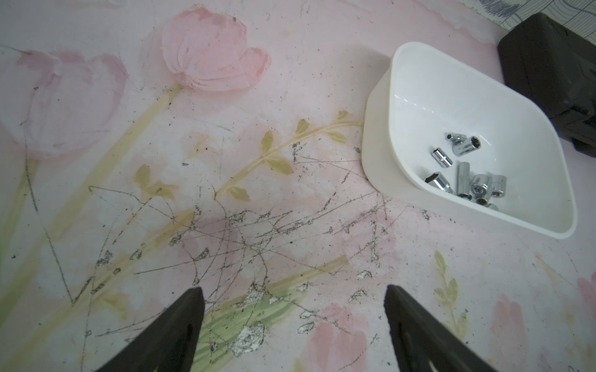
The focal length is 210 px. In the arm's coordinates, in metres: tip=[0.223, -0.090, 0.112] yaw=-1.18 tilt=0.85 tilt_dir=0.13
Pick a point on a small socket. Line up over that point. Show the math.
Small socket: at (439, 155)
Where the gripper would land: (262, 281)
Error right in the picture ≈ 0.229 m
Error up in the picture ≈ 0.139 m
Picture right, in the arm's axes = (cos(yaw), sin(yaw)) = (cos(-1.18), sin(-1.18)) = (0.381, -0.925)
Picture up, in the arm's axes = (-sin(yaw), cos(yaw)) = (0.925, 0.381)
Move = error right × picture right + error up × picture up = 0.229 × (0.381, -0.925) + 0.139 × (0.925, 0.381) = (0.216, -0.159) m
Goal = tip + move = (0.223, -0.090) + (0.216, -0.159) = (0.439, -0.249) m
Length of the move = √(0.216² + (-0.159)²) = 0.268 m
Already lined up (within 0.02 m)? 0.268 ≥ 0.02, so no
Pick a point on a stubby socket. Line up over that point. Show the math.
Stubby socket: at (470, 145)
Where the gripper would land: (262, 281)
Error right in the picture ≈ 0.264 m
Error up in the picture ≈ 0.150 m
Picture right, in the arm's axes = (cos(yaw), sin(yaw)) = (cos(-1.18), sin(-1.18)) = (0.381, -0.925)
Picture up, in the arm's axes = (-sin(yaw), cos(yaw)) = (0.925, 0.381)
Move = error right × picture right + error up × picture up = 0.264 × (0.381, -0.925) + 0.150 × (0.925, 0.381) = (0.239, -0.187) m
Goal = tip + move = (0.223, -0.090) + (0.239, -0.187) = (0.462, -0.277) m
Length of the move = √(0.239² + (-0.187)²) = 0.303 m
Already lined up (within 0.02 m)? 0.303 ≥ 0.02, so no
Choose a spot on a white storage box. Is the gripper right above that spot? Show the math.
White storage box: at (431, 97)
Where the gripper would land: (262, 281)
Error right in the picture ≈ 0.216 m
Error up in the picture ≈ 0.211 m
Picture right, in the arm's axes = (cos(yaw), sin(yaw)) = (cos(-1.18), sin(-1.18)) = (0.381, -0.925)
Picture up, in the arm's axes = (-sin(yaw), cos(yaw)) = (0.925, 0.381)
Move = error right × picture right + error up × picture up = 0.216 × (0.381, -0.925) + 0.211 × (0.925, 0.381) = (0.277, -0.119) m
Goal = tip + move = (0.223, -0.090) + (0.277, -0.119) = (0.500, -0.209) m
Length of the move = √(0.277² + (-0.119)²) = 0.301 m
Lined up (within 0.02 m)? 0.301 ≥ 0.02, so no
